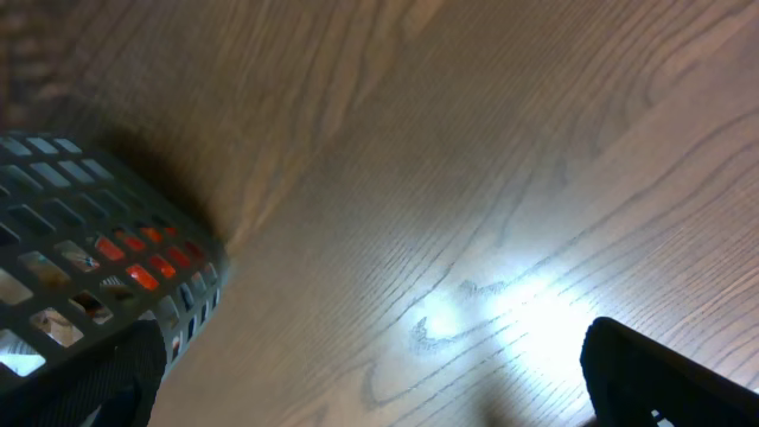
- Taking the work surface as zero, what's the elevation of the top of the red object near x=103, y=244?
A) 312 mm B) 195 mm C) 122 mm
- C)
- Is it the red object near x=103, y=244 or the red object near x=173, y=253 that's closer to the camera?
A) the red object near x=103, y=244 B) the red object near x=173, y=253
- A)
